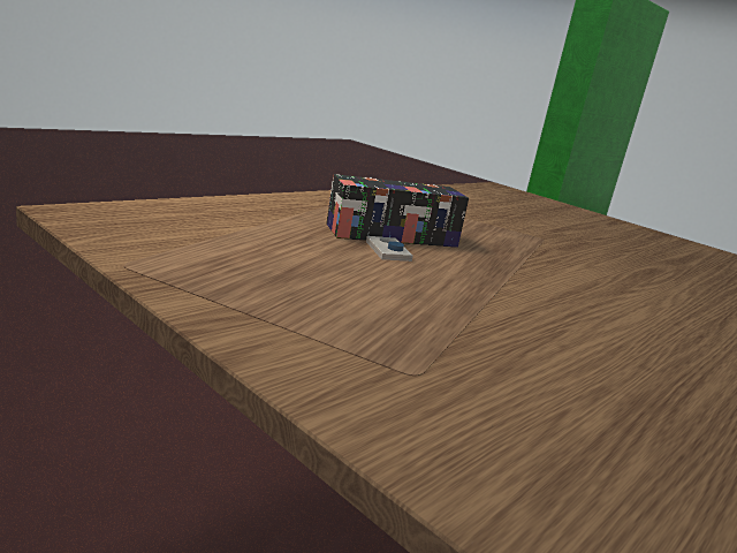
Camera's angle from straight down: 70 degrees
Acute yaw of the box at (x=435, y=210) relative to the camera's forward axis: 71 degrees
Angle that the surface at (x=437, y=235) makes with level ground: 90 degrees
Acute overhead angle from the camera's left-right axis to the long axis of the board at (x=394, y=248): 73 degrees
